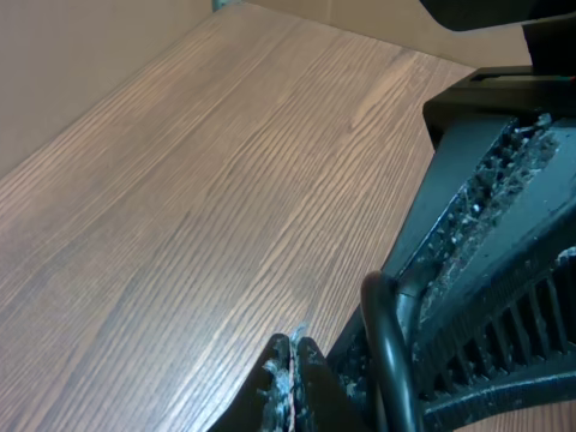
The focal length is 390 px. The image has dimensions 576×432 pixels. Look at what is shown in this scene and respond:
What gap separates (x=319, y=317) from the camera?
16.51 inches

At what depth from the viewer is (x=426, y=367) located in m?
0.077

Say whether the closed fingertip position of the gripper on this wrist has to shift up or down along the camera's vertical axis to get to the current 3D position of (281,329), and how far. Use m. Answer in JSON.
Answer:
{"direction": "down", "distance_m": 0.086}

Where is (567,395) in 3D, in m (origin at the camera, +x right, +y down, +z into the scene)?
(0.063, 0.041, 0.085)

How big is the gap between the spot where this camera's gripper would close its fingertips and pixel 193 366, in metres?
0.331

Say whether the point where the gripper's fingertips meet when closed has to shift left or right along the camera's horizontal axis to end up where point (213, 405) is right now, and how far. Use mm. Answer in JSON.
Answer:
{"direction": "left", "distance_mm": 73}

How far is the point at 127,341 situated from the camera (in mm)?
405

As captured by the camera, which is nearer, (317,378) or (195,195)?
(317,378)

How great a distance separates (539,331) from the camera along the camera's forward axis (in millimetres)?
83

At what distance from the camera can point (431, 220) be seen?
0.090 meters

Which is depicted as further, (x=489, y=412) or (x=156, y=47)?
(x=156, y=47)

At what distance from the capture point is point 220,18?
0.771 m

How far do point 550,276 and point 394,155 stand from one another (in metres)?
0.500

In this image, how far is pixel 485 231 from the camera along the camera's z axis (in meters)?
0.076

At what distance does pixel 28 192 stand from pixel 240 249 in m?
0.297

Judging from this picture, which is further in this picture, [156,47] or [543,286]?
[156,47]

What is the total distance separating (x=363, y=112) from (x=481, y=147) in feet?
1.789

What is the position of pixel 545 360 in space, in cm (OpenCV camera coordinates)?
(5.9, 3.3, 8.6)

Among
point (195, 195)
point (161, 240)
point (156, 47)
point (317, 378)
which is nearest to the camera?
point (317, 378)

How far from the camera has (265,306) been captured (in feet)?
1.401

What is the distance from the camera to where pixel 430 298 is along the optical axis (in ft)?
0.255

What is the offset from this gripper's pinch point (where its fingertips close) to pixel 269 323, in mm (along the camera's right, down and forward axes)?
(-22, 80, 321)

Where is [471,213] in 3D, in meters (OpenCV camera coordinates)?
(0.042, -0.001, 0.087)

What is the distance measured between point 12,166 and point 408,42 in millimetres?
671

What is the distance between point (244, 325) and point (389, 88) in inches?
18.10

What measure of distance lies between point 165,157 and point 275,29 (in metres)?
0.370

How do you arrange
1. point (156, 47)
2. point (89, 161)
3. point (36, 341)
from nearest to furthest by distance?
point (36, 341), point (89, 161), point (156, 47)
